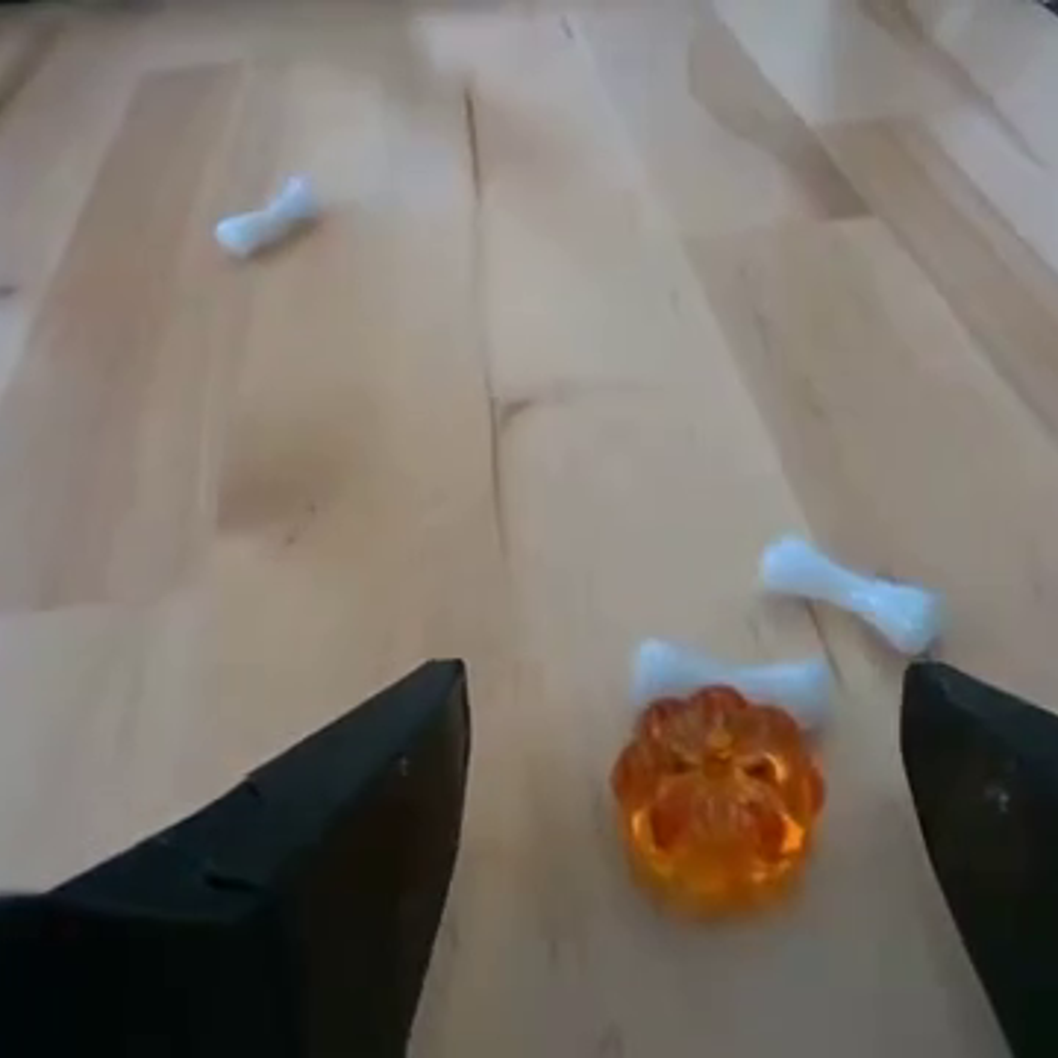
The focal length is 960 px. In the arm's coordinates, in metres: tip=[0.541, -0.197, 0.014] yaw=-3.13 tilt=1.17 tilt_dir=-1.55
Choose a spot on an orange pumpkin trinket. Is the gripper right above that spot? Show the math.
Orange pumpkin trinket: at (718, 794)
Where the gripper would land: (689, 714)
Gap right in the image ~ 0.002 m
Gap up in the image ~ -0.009 m
Image right, in the arm's axes = (cos(yaw), sin(yaw)) = (cos(-3.13), sin(-3.13)) = (-1.000, -0.012)
Image up, in the arm's axes = (-sin(yaw), cos(yaw)) = (0.012, -1.000)
Move = gap right * image right + gap up * image up = 0.002 * (-1.000, -0.012) + (-0.009) * (0.012, -1.000) = (-0.002, 0.009) m
Target = tip + move = (0.541, -0.197) + (-0.002, 0.009) = (0.539, -0.188) m
Length of the move = sqrt((-0.002)**2 + 0.009**2) = 0.009 m
Lined up (within 0.02 m)? 0.009 < 0.02, so yes
